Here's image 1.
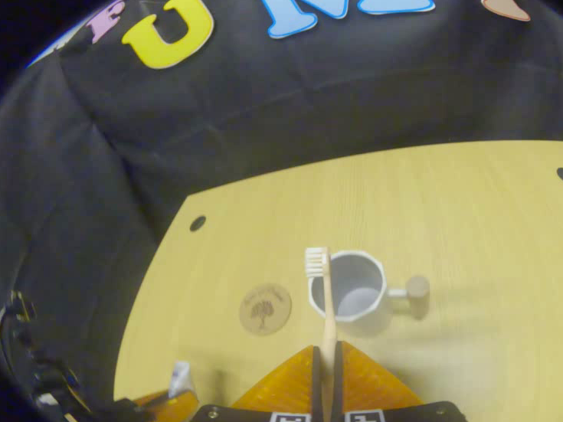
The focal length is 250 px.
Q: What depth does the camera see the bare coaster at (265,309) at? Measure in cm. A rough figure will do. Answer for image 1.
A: About 35 centimetres
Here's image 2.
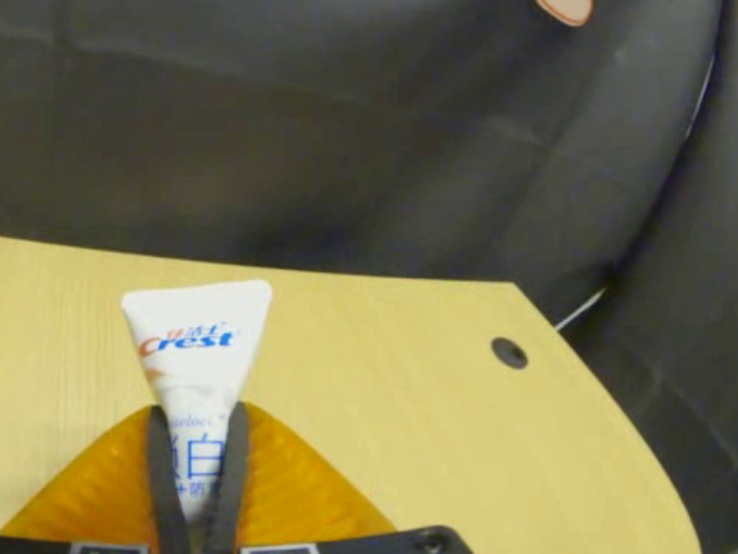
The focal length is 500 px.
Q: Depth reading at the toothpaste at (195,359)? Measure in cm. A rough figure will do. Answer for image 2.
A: About 13 centimetres
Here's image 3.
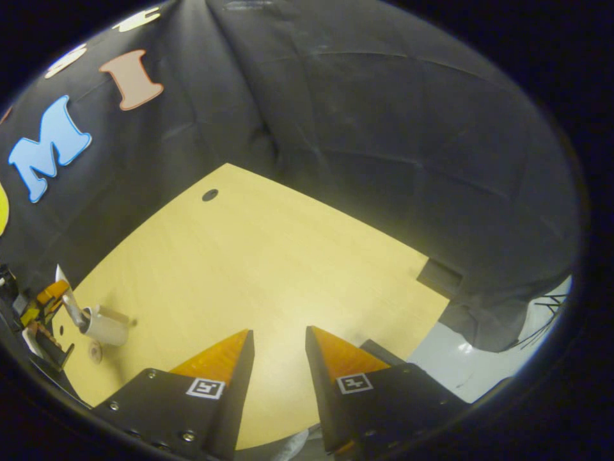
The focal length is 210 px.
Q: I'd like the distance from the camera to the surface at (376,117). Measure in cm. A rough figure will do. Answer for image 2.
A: About 56 centimetres
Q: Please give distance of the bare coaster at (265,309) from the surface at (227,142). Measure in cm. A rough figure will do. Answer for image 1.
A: About 53 centimetres
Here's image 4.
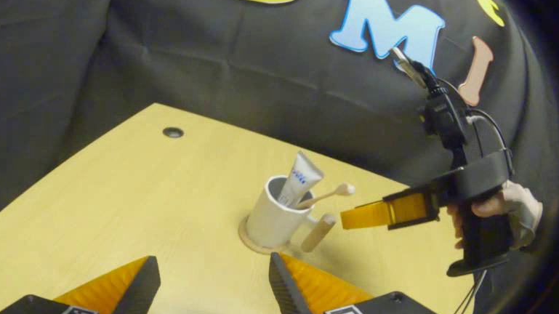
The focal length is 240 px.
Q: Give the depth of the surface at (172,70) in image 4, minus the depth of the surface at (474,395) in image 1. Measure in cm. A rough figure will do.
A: 65 centimetres
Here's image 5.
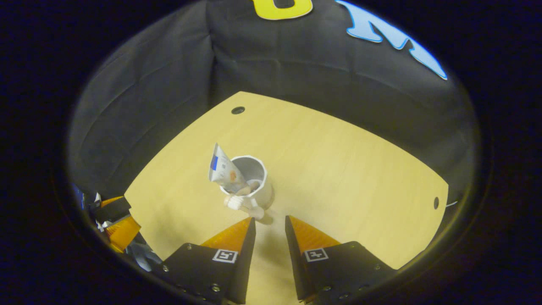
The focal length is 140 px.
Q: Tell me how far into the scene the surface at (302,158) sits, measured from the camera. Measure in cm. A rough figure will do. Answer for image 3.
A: About 65 centimetres
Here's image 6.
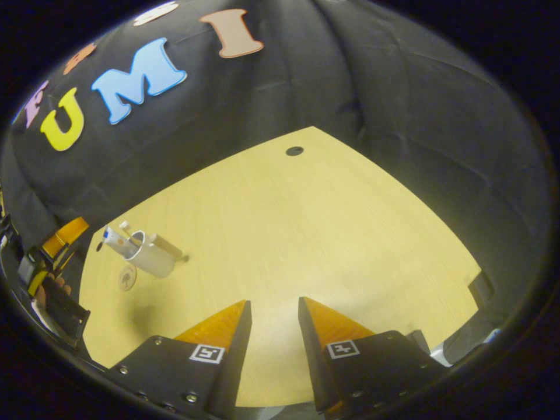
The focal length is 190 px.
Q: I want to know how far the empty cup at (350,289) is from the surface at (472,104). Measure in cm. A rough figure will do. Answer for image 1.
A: About 53 centimetres
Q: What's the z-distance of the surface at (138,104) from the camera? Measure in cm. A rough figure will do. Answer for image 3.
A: About 36 centimetres
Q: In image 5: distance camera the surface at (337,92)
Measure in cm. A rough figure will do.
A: About 39 centimetres
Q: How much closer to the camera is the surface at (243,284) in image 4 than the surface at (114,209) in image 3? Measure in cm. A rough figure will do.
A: 16 centimetres
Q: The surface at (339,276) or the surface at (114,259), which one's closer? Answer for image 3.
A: The surface at (339,276)
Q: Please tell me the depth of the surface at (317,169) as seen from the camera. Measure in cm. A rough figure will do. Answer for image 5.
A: About 33 centimetres
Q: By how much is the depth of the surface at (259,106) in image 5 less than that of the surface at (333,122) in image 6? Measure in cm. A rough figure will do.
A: 12 centimetres
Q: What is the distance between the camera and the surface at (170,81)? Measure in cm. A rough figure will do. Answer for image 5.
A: About 53 centimetres
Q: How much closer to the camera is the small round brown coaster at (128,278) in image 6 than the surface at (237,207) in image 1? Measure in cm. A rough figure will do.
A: 25 centimetres
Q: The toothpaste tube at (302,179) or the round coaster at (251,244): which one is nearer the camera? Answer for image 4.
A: The toothpaste tube
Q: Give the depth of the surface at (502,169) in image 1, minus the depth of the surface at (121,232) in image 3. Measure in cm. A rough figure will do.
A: -20 centimetres
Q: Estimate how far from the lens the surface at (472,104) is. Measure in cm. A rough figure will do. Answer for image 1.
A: About 38 centimetres
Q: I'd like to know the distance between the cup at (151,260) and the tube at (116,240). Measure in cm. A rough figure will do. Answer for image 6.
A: About 9 centimetres
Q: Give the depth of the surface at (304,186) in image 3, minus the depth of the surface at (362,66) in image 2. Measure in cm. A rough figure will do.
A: 24 centimetres
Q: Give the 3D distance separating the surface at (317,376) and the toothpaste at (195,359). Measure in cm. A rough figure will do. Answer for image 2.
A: About 31 centimetres
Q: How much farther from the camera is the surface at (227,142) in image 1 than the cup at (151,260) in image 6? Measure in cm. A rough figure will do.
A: 38 centimetres
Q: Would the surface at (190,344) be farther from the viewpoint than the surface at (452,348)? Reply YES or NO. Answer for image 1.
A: YES
